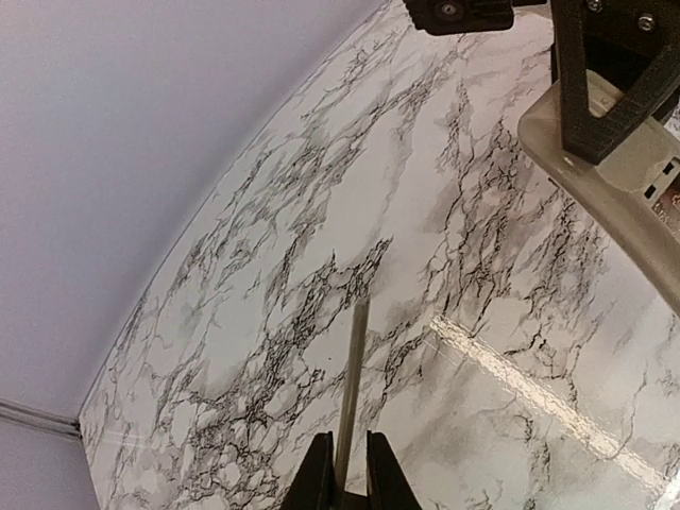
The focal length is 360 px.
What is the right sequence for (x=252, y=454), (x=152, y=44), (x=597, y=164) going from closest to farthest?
(x=597, y=164), (x=252, y=454), (x=152, y=44)

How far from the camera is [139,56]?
1.250 ft

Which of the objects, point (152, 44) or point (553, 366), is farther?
point (152, 44)

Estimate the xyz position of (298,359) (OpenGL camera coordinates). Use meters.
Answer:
(-0.041, -0.082, -0.294)

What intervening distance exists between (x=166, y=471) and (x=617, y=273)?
45.9cm

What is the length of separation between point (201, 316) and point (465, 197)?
0.312 meters

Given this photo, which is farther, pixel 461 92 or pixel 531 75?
pixel 461 92

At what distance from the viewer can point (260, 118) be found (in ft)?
1.754

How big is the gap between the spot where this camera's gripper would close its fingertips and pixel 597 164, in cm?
11.9

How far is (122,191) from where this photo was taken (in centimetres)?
45.2

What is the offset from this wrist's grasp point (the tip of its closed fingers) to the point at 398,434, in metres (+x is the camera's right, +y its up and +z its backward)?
(0.034, -0.063, -0.130)

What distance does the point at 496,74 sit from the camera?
31.5cm

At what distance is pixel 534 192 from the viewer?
24.5 centimetres

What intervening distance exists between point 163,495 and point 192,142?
0.478 metres

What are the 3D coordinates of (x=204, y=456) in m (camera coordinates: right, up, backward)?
(-0.140, -0.191, -0.300)

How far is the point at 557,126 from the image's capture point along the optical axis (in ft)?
0.357

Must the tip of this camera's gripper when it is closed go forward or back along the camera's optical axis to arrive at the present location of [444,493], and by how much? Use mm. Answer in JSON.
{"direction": "forward", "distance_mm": 96}

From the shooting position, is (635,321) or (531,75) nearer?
(635,321)

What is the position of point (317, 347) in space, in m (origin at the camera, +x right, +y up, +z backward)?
(-0.024, -0.070, -0.290)

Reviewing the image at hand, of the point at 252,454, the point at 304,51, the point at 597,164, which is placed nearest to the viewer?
the point at 597,164

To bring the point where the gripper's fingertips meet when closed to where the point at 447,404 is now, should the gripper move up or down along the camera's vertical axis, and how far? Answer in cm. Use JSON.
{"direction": "down", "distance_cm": 3.9}

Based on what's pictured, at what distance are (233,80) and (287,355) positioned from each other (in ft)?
1.373

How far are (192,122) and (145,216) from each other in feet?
0.525

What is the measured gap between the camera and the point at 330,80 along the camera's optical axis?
473mm

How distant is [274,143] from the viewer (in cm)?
46.9

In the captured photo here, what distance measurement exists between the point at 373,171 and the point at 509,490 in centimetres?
29.4

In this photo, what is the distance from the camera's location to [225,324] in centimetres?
36.3
